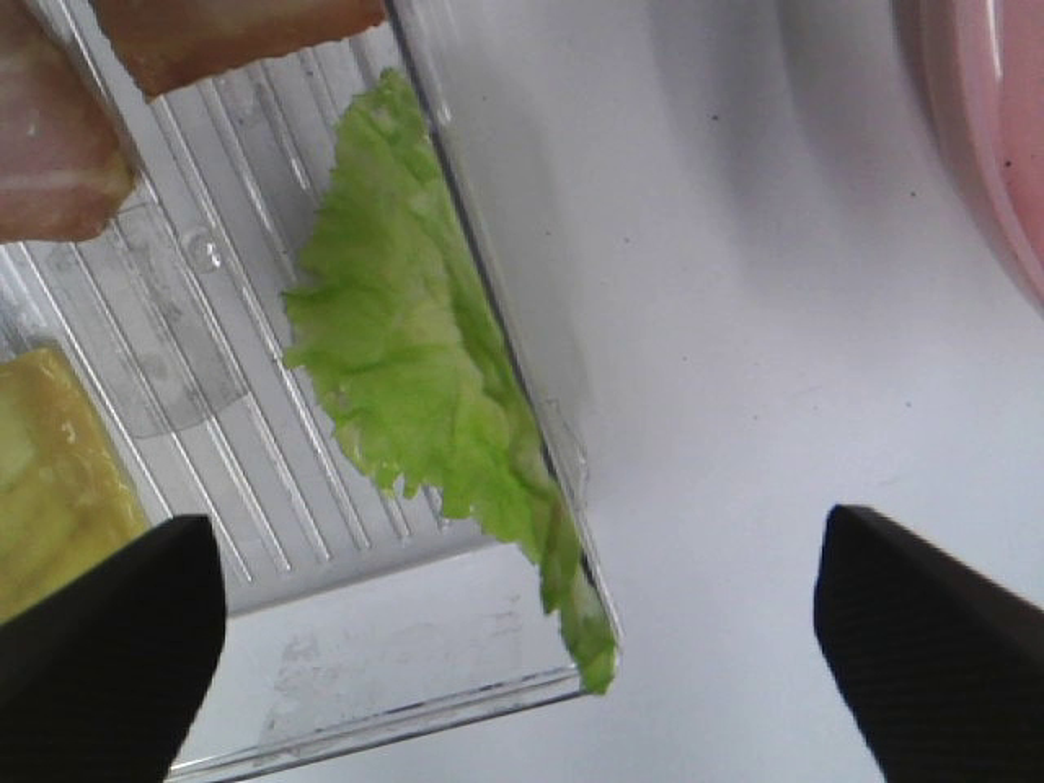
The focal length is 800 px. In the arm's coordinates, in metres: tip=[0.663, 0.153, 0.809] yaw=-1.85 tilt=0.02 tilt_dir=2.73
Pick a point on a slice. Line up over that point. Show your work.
Slice: at (70, 509)
Going straight down, the gripper lands at: (515, 366)
Error right in the picture ≈ -0.104 m
Error up in the picture ≈ -0.033 m
Picture right, in the arm's axes = (cos(yaw), sin(yaw)) = (cos(-1.85), sin(-1.85)) = (-0.276, -0.961)
Picture up, in the arm's axes = (-sin(yaw), cos(yaw)) = (0.961, -0.276)
Move = error right × picture right + error up × picture up = -0.104 × (-0.276, -0.961) + (-0.033) × (0.961, -0.276) = (-0.003, 0.109) m
Target = tip + move = (0.663, 0.153) + (-0.003, 0.109) = (0.660, 0.262) m
Length of the move = √((-0.003)² + 0.109²) = 0.109 m
Lined up already (within 0.02 m)? 0.109 ≥ 0.02, so no
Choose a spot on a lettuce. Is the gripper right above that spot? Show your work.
Lettuce: at (400, 346)
Going straight down, the gripper lands at: (515, 366)
Error right in the picture ≈ -0.025 m
Error up in the picture ≈ 0.011 m
Picture right, in the arm's axes = (cos(yaw), sin(yaw)) = (cos(-1.85), sin(-1.85)) = (-0.276, -0.961)
Picture up, in the arm's axes = (-sin(yaw), cos(yaw)) = (0.961, -0.276)
Move = error right × picture right + error up × picture up = -0.025 × (-0.276, -0.961) + 0.011 × (0.961, -0.276) = (0.017, 0.021) m
Target = tip + move = (0.663, 0.153) + (0.017, 0.021) = (0.680, 0.174) m
Length of the move = √(0.017² + 0.021²) = 0.027 m
Lined up (within 0.02 m)? 0.027 ≥ 0.02, so no
